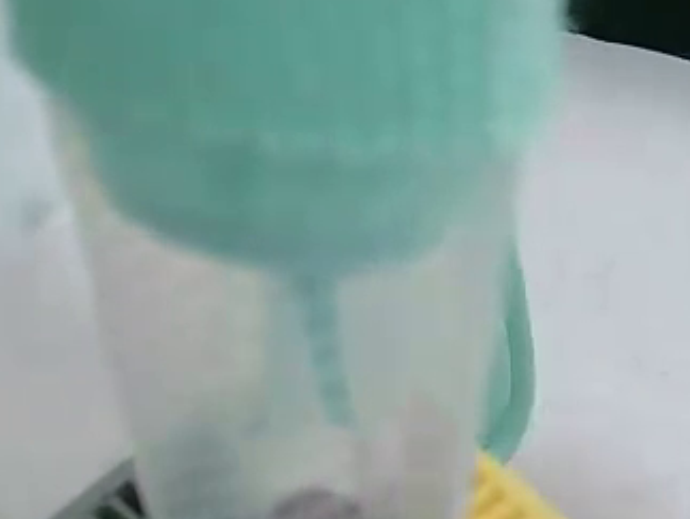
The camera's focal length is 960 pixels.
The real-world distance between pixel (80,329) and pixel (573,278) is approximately 7 in.
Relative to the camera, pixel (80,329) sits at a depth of 12 in.
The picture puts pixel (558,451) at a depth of 12 in.
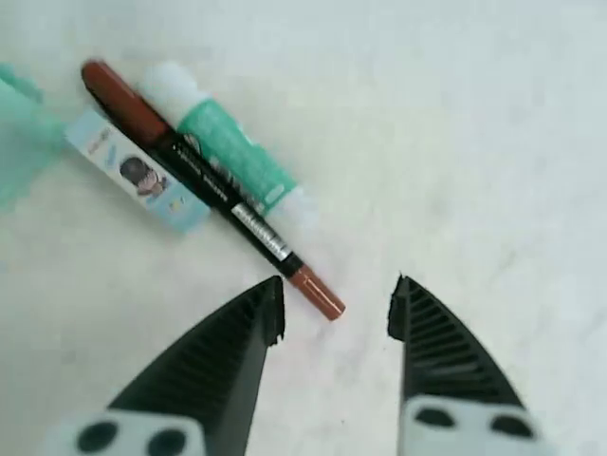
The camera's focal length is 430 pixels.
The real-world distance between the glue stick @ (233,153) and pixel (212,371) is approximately 3 in.
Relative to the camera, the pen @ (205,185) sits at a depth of 7 in.
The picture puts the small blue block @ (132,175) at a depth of 6 in.
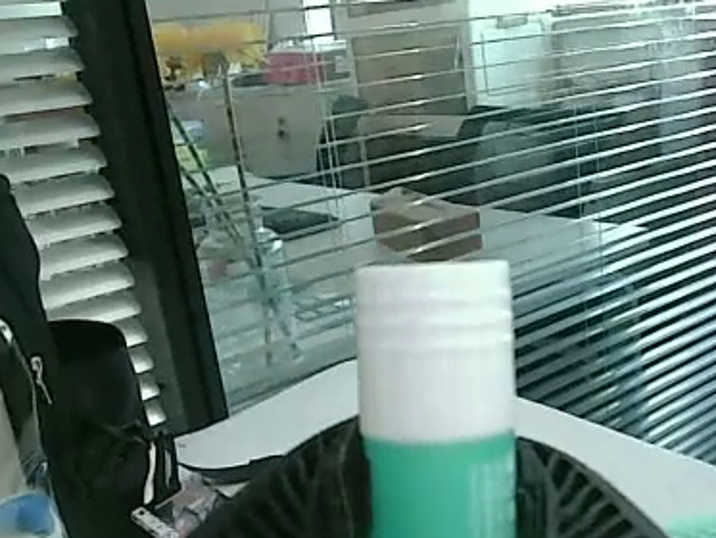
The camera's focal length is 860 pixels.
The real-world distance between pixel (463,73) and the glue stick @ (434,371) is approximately 28 in.
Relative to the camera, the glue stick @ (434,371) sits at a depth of 5 in.
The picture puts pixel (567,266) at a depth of 36 in.
